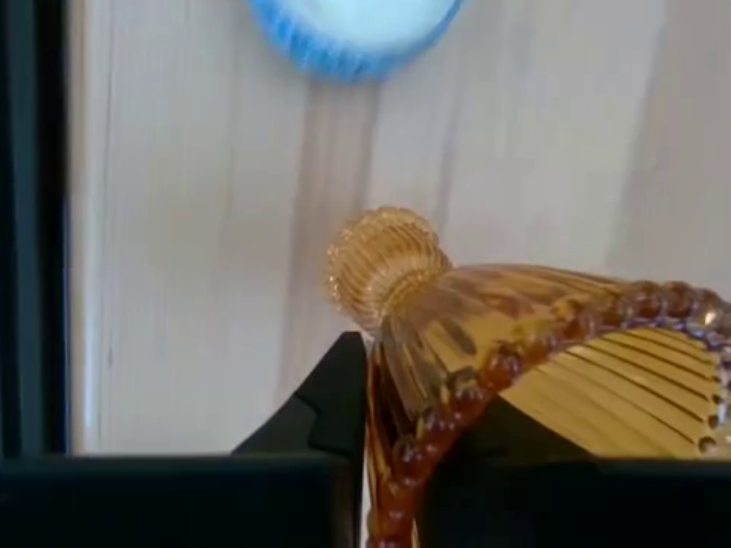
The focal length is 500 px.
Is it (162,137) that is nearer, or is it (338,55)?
(338,55)

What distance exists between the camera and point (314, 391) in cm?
7.6

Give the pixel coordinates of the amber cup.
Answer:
(568, 358)

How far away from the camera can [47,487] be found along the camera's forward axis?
0.03 meters

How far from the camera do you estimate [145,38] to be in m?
0.14

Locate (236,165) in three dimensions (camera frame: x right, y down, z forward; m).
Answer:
(-0.042, -0.035, 0.158)

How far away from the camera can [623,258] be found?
0.624 feet

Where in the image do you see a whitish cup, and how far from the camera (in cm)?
(352, 28), 12.7 cm

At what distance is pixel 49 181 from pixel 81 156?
13mm

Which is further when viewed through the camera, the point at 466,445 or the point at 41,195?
the point at 41,195

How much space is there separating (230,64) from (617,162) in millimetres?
137

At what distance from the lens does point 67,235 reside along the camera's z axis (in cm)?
15.4

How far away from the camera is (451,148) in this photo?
16.8cm

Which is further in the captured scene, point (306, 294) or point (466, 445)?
point (306, 294)

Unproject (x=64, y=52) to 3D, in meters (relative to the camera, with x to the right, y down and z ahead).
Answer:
(-0.090, -0.066, 0.142)

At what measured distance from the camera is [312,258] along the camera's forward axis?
0.17 metres

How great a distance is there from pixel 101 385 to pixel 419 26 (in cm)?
15.3

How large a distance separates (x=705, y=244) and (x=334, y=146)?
0.15 metres

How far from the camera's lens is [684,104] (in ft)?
0.59
